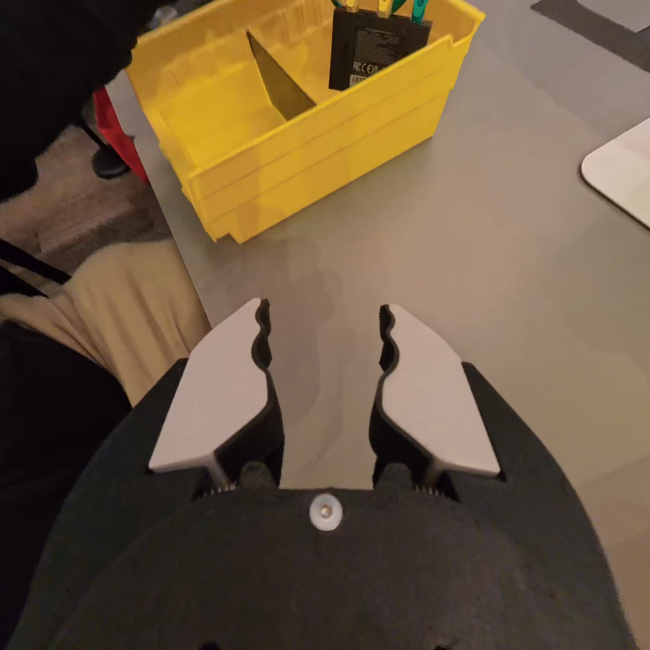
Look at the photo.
- Please give distance of the point at (624, 257) from the point at (297, 150).
a) 181 mm
b) 924 mm
c) 537 mm
d) 312 mm
- d
- Give the depth of the point at (256, 108) relative to the camera.
a) 177 mm
b) 373 mm
c) 787 mm
- b
- I'd like the distance from the camera to the point at (571, 574).
a) 85 mm
b) 46 mm
c) 157 mm
- b
